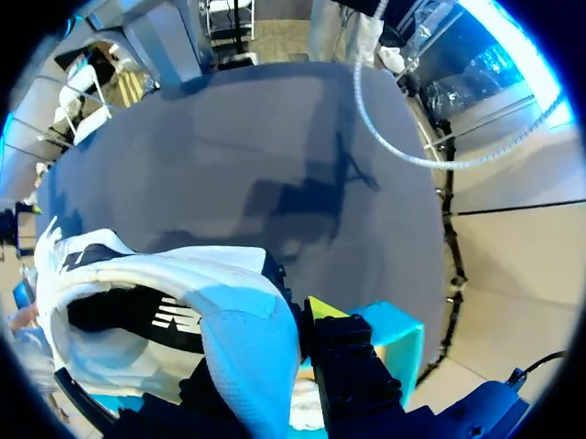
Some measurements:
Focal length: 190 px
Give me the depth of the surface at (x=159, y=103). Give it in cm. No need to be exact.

35 cm

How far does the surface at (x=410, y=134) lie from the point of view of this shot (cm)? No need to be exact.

42 cm

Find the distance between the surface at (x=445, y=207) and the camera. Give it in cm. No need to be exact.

125 cm

